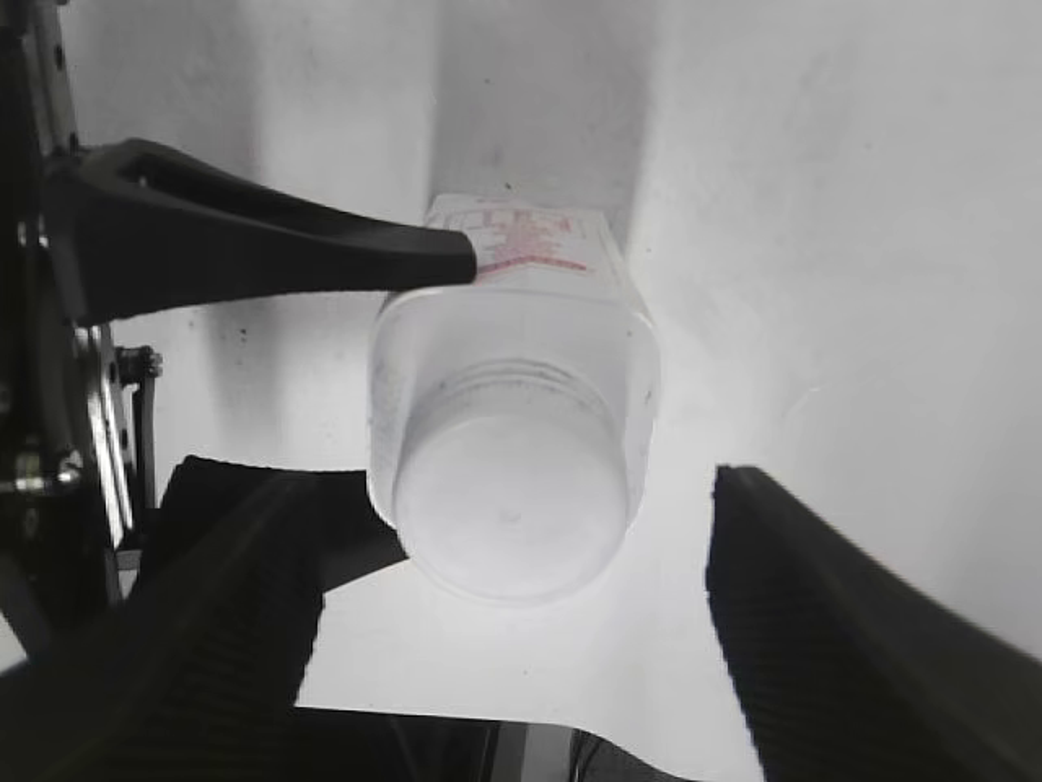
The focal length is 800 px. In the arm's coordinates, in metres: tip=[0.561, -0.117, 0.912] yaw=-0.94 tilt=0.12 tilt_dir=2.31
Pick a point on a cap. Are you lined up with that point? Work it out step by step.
Cap: pixel (507, 496)
Going straight down, the gripper lands at: (521, 501)
Error right in the picture ≈ -0.002 m
Error up in the picture ≈ 0.000 m
Picture right, in the arm's axes = (cos(yaw), sin(yaw)) = (cos(-0.94), sin(-0.94)) = (0.590, -0.808)
Picture up, in the arm's axes = (-sin(yaw), cos(yaw)) = (0.808, 0.590)
Move = error right * picture right + error up * picture up = -0.002 * (0.590, -0.808) + 0.000 * (0.808, 0.590) = (-0.001, 0.002) m
Target = tip + move = (0.561, -0.117) + (-0.001, 0.002) = (0.560, -0.115) m
Length of the move = sqrt((-0.001)^2 + 0.002^2) = 0.002 m
Lined up (within 0.02 m)? 0.002 < 0.02, so yes
